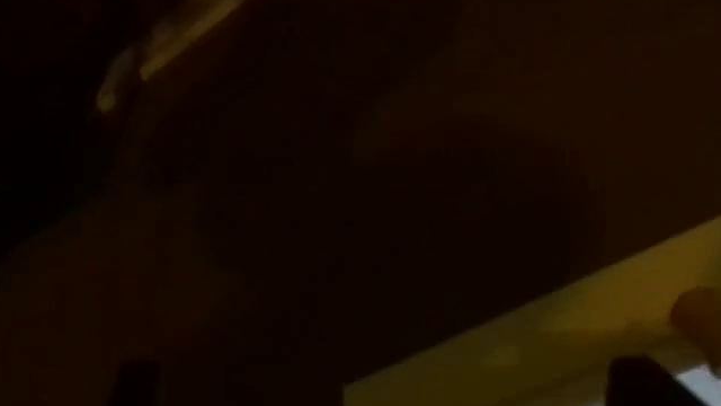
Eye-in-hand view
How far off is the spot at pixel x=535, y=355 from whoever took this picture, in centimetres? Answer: 37.5 centimetres.
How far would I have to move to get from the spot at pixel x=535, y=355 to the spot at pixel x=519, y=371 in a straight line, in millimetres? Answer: 10 millimetres.
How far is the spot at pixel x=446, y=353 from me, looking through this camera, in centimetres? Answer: 41.5 centimetres.
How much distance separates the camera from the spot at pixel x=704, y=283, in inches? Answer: 13.7 inches.
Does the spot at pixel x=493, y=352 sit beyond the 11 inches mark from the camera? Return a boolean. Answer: True
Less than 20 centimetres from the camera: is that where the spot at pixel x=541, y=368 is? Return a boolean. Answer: False
